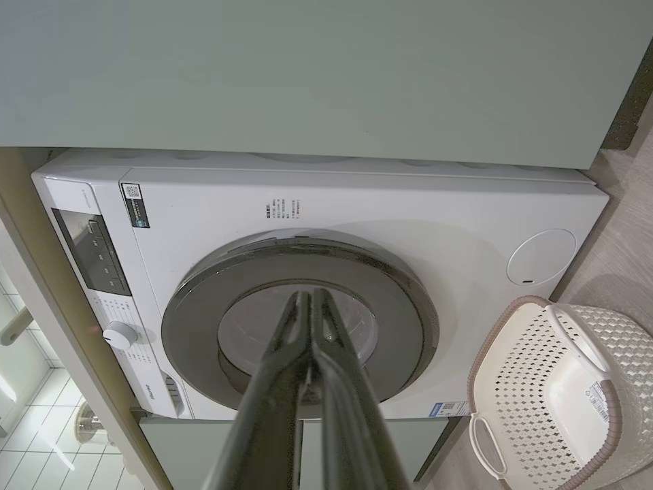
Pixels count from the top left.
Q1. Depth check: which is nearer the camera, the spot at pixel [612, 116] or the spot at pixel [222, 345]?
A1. It's the spot at pixel [612, 116].

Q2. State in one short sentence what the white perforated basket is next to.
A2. The basket is next to the washing machine.

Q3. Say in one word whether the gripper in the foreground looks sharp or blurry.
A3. Blurry

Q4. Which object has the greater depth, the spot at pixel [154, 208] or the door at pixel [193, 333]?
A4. Looks like the door at pixel [193, 333].

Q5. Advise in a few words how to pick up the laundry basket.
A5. Grip it by its handles.

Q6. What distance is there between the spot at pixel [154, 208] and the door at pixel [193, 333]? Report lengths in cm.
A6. ~23.6 cm

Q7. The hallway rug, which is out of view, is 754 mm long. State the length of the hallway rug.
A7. The hallway rug is 754 mm long.

